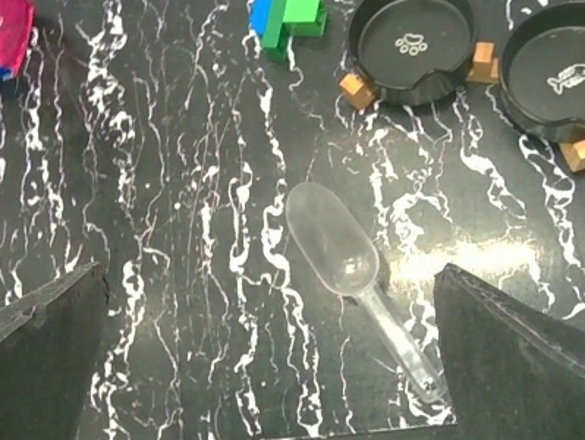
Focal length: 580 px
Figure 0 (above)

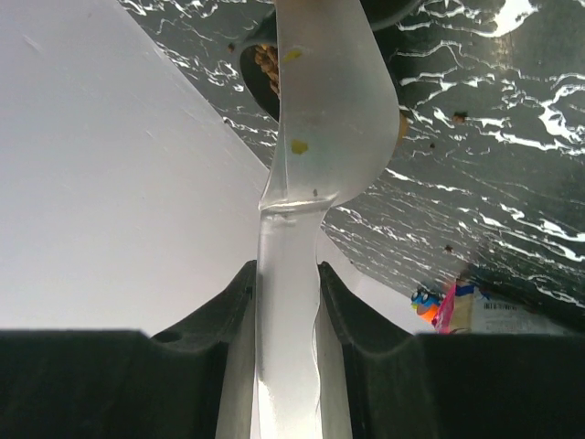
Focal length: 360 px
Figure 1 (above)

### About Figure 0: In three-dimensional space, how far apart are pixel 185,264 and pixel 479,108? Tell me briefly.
My estimate is 350 mm.

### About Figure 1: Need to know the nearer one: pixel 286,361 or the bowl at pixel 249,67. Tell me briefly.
Pixel 286,361 is closer to the camera.

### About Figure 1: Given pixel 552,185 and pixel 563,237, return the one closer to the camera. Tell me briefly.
Pixel 552,185 is nearer the lens.

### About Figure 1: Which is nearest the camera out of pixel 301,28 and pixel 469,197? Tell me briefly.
Pixel 301,28 is nearer the lens.

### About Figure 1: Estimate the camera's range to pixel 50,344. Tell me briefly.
33 mm.

